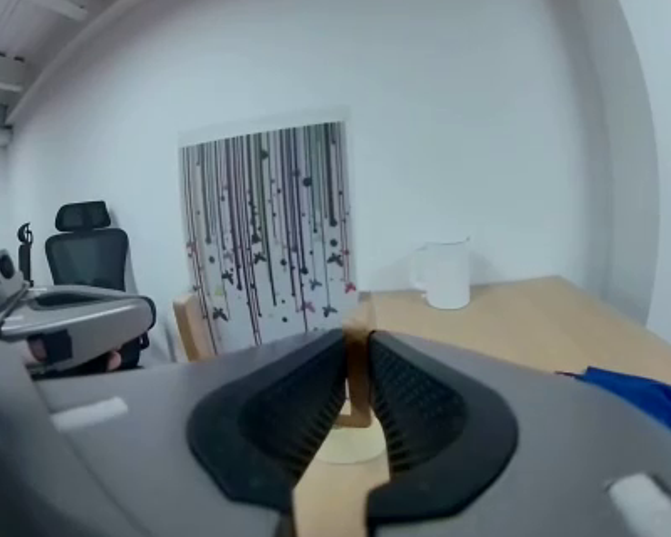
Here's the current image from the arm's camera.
more distant: the spot at pixel <146, 215> or the spot at pixel <465, 336> = spot at pixel <146, 215>
the spot at pixel <173, 14> z-depth (mm) = 841
the spot at pixel <364, 208> observed depth (mm) = 944
the spot at pixel <465, 336>–the spot at pixel <520, 78> distance (mm) = 955
